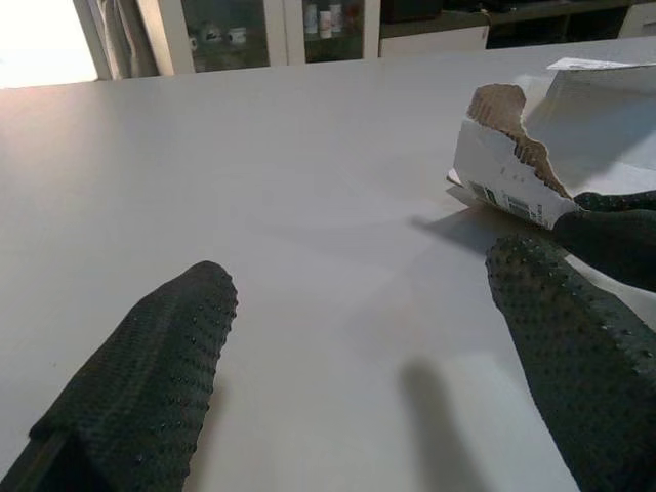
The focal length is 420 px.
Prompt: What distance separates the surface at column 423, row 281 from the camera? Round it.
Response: around 0.19 meters

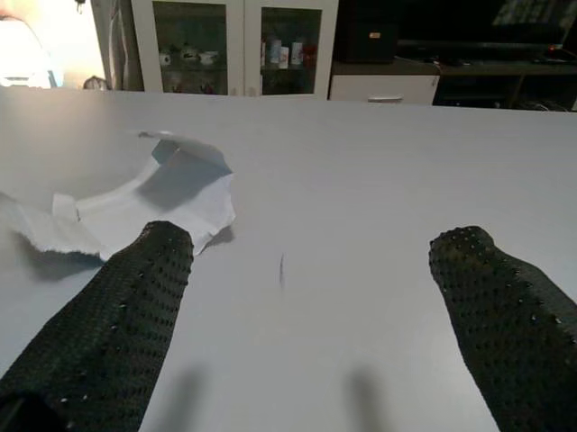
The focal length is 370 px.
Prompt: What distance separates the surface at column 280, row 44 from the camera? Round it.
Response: around 1.25 meters

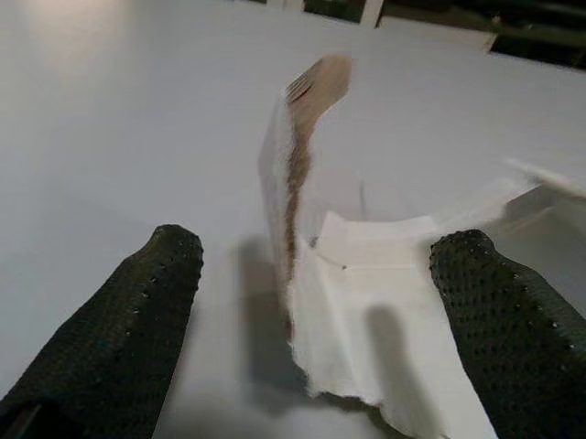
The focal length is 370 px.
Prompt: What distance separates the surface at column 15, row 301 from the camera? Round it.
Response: around 0.12 meters

